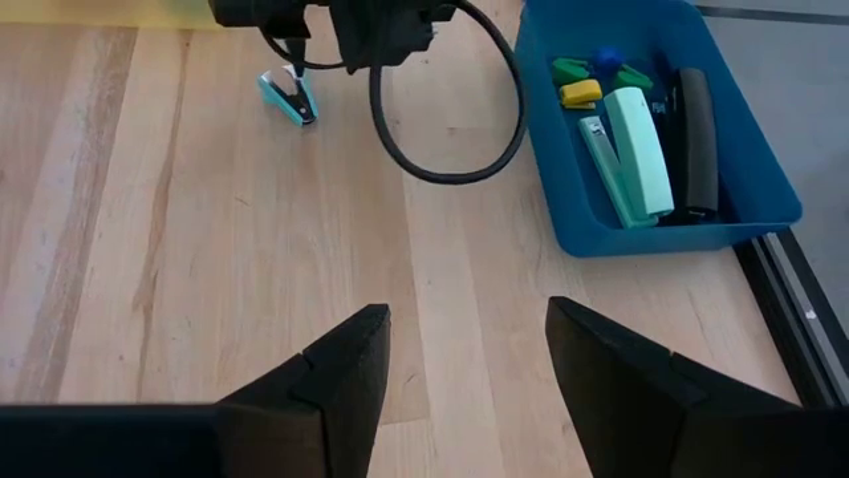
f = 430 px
What distance along the pointing axis separates the jaws from the pale green stapler (m)? around 0.268 m
From the jaws, how far left or right is the pale green stapler (m)? right: 0.165 m
